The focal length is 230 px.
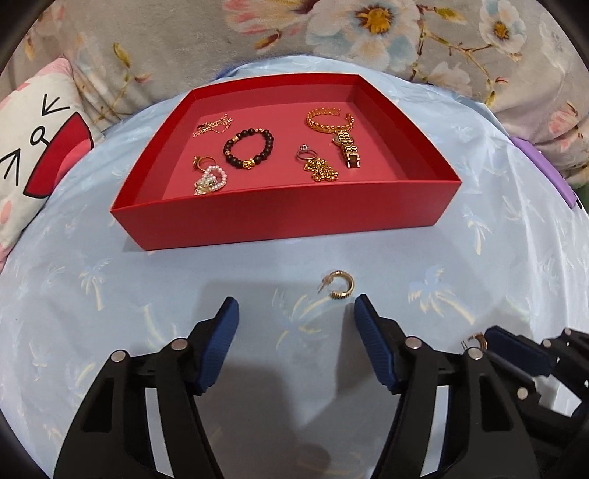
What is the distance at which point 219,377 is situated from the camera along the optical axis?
0.098m

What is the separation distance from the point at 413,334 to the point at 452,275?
0.056 metres

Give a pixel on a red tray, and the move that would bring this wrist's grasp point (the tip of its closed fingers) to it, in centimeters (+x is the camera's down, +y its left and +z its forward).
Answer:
[280, 217], offset (-4.7, 0.8, 0.4)

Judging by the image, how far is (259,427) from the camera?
8.1 centimetres

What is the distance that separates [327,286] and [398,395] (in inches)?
3.03

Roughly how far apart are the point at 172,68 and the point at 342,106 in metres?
0.330

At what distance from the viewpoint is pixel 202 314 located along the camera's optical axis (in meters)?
0.121

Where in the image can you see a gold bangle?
(330,118)

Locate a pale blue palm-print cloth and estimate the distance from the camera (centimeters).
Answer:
[479,258], 13.8 centimeters

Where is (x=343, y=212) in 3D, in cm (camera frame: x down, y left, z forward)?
(-1.6, -3.0, 13.6)

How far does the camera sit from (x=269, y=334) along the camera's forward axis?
114 millimetres

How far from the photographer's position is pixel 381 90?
287 mm

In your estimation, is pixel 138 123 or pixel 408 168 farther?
pixel 138 123

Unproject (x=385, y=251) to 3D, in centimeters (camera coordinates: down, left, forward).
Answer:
(0.8, -6.2, 14.6)

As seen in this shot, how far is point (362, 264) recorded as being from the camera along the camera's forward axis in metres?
0.140

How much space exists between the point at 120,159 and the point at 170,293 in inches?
10.06

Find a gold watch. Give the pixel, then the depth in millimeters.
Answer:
(348, 149), 198 millimeters

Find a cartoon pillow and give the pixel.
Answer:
[33, 147]

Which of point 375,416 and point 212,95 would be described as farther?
point 212,95

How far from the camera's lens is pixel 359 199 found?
12.8 cm

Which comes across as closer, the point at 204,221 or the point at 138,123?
the point at 204,221

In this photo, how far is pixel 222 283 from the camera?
0.441ft

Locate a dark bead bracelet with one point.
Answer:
(249,147)
